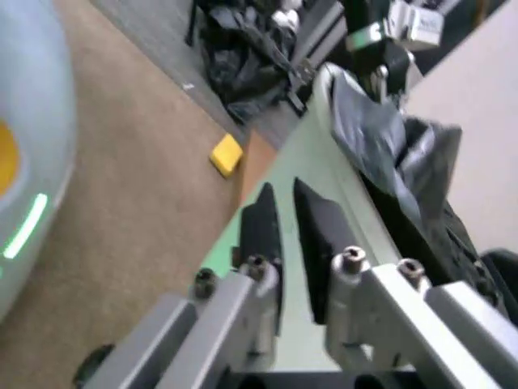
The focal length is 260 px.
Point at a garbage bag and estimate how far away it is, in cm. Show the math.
Position in the image: (247, 50)
Endpoints: (204, 63), (290, 66)
Size in pixels = sqrt((290 - 204)^2 + (66 - 63)^2) = 86 px
Physical size ≈ 30.1 cm
Depth = focal length * physical size / size in pixels = 260 * 30.1 / 86 = 91.0 cm
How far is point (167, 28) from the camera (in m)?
0.862
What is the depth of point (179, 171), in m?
0.641
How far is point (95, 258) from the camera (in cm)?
42.5
